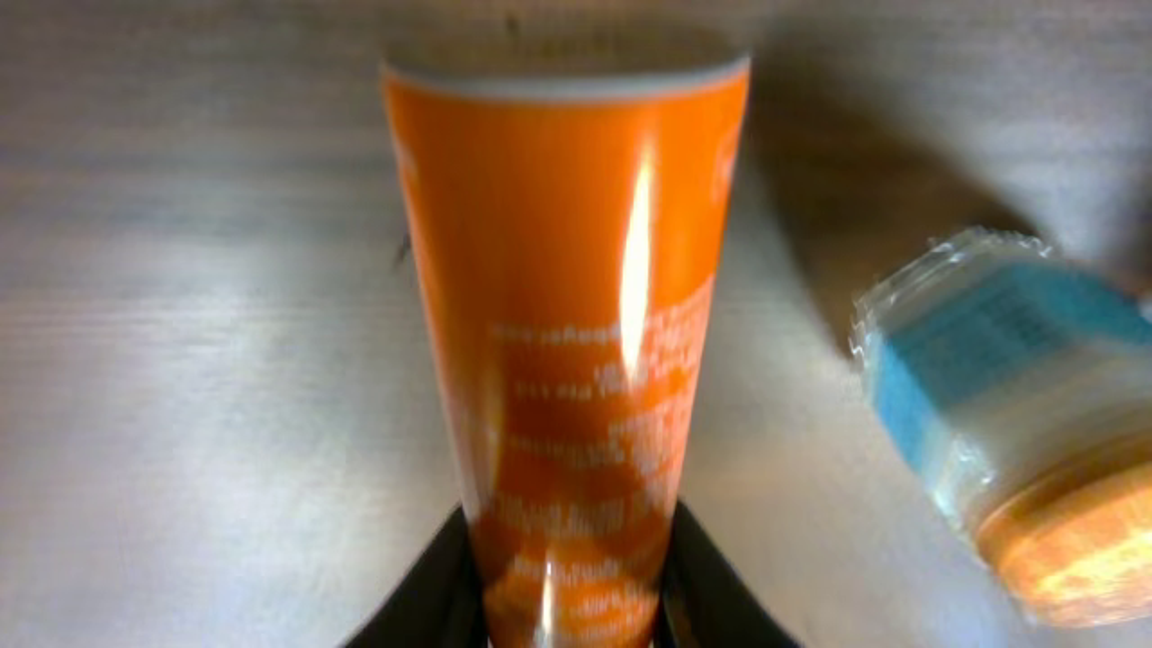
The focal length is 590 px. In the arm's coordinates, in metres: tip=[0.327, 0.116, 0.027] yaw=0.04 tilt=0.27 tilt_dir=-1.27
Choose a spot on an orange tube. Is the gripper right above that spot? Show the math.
Orange tube: at (567, 308)
Spot straight below the gripper: (562, 367)
Gap right in the picture ≈ -0.001 m
Gap up in the picture ≈ 0.054 m
Picture right, in the arm's axes = (cos(yaw), sin(yaw)) = (cos(0.04), sin(0.04)) = (0.999, 0.040)
Picture up, in the arm's axes = (-sin(yaw), cos(yaw)) = (-0.040, 0.999)
Move = gap right * picture right + gap up * picture up = -0.001 * (0.999, 0.040) + 0.054 * (-0.040, 0.999) = (-0.003, 0.054) m
New position = tip + move = (0.327, 0.116) + (-0.003, 0.054) = (0.324, 0.170) m
Length of the move = sqrt((-0.003)^2 + 0.054^2) = 0.054 m
Lined up (within 0.02 m)? 0.054 >= 0.02, so no
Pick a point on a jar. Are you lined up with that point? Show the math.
Jar: at (1017, 432)
Spot straight below the gripper: (562, 367)
Gap right in the picture ≈ 0.062 m
Gap up in the picture ≈ 0.025 m (measured in the arm's xy plane; from this camera angle, the point appears below the landing spot)
Picture right, in the arm's axes = (cos(yaw), sin(yaw)) = (cos(0.04), sin(0.04)) = (0.999, 0.040)
Picture up, in the arm's axes = (-sin(yaw), cos(yaw)) = (-0.040, 0.999)
Move = gap right * picture right + gap up * picture up = 0.062 * (0.999, 0.040) + 0.025 * (-0.040, 0.999) = (0.061, 0.027) m
New position = tip + move = (0.327, 0.116) + (0.061, 0.027) = (0.388, 0.143) m
Length of the move = sqrt(0.061^2 + 0.027^2) = 0.067 m
Lined up (within 0.02 m)? 0.067 >= 0.02, so no
